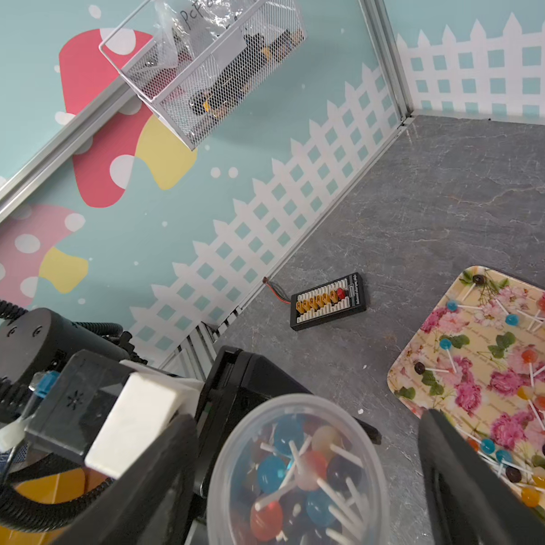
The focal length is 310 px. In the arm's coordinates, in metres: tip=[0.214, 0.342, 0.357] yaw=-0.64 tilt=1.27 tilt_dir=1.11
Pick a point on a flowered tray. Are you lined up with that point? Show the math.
Flowered tray: pixel (408, 373)
Going straight down, the gripper lands at: (473, 536)
Offset right in the image ~ -0.027 m
Offset up in the image ~ 0.165 m
Image right, in the arm's axes = (cos(yaw), sin(yaw)) = (cos(-0.64), sin(-0.64)) = (0.802, -0.597)
Image up, in the arm's axes = (-sin(yaw), cos(yaw)) = (0.597, 0.802)
Move = offset right * image right + offset up * image up = -0.027 * (0.802, -0.597) + 0.165 * (0.597, 0.802) = (0.077, 0.148) m
New position = tip + move = (0.214, 0.342) + (0.077, 0.148) = (0.291, 0.490) m
Length of the move = sqrt(0.077**2 + 0.148**2) = 0.167 m
Lined up (within 0.02 m)? 0.167 >= 0.02, so no
